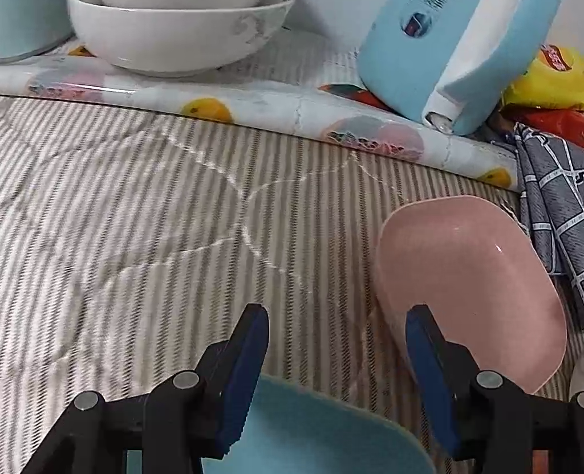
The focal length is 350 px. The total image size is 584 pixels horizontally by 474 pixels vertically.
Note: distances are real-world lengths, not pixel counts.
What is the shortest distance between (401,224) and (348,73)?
192mm

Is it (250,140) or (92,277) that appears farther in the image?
(250,140)

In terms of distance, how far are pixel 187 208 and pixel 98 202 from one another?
0.058 metres

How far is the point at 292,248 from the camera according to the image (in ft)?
0.678

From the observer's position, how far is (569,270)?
0.216m

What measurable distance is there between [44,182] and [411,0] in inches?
11.98

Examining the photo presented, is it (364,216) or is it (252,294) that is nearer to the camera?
(252,294)

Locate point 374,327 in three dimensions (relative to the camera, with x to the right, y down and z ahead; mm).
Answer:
(46, 52, 192)

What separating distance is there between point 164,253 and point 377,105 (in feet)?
0.734

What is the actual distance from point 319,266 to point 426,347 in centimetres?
12.0

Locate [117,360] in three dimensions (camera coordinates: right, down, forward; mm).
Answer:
(-88, 61, 152)

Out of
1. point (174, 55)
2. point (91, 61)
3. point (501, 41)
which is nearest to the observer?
point (501, 41)

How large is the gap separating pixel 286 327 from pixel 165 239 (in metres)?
0.083

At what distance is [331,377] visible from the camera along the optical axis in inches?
6.79

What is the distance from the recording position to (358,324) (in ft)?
0.627

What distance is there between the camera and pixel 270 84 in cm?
25.5

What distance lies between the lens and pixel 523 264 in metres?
0.219

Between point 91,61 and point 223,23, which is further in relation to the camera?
point 91,61

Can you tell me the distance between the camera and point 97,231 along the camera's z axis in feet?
0.598

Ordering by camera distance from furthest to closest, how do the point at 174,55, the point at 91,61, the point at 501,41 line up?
the point at 91,61 → the point at 174,55 → the point at 501,41

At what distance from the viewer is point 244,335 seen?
9.1 cm

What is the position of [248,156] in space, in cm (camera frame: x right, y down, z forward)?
(-3.0, -5.5, 23.5)

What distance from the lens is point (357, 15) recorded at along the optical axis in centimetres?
33.9
